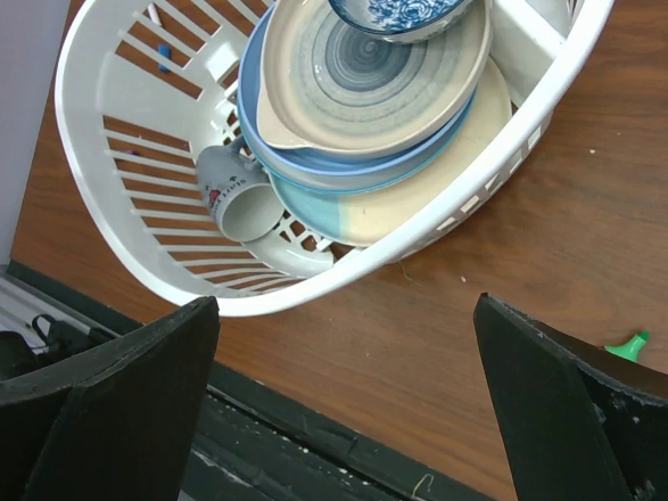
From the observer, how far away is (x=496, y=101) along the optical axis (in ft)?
1.13

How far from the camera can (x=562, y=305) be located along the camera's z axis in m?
0.34

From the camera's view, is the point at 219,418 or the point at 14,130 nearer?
the point at 219,418

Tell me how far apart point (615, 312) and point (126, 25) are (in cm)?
46.2

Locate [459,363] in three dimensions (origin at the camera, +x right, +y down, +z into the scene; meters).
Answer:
(0.104, 0.094, 0.369)

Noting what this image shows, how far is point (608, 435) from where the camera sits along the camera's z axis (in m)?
0.07

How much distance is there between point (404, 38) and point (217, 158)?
213mm

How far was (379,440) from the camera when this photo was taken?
15.60 inches

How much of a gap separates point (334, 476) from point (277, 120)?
321 mm

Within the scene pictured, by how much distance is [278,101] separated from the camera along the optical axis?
37.4 centimetres

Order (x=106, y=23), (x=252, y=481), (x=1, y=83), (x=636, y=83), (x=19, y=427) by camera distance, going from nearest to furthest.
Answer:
(x=19, y=427), (x=636, y=83), (x=106, y=23), (x=252, y=481), (x=1, y=83)

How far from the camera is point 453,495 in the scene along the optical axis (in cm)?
36.5

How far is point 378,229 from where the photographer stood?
13.83 inches

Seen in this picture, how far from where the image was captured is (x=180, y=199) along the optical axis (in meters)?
0.43

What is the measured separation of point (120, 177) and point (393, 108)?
23.6 centimetres

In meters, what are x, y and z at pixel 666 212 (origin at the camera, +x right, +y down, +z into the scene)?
(0.238, -0.027, 0.309)

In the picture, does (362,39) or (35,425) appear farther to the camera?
(362,39)

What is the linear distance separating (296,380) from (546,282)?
9.75 inches

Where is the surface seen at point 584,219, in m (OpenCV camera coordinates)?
(0.191, -0.024, 0.334)

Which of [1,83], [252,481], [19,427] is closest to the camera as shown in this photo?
[19,427]

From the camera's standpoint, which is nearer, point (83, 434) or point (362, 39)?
point (83, 434)

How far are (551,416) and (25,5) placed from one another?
2.734ft

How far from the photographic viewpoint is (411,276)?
0.39 m
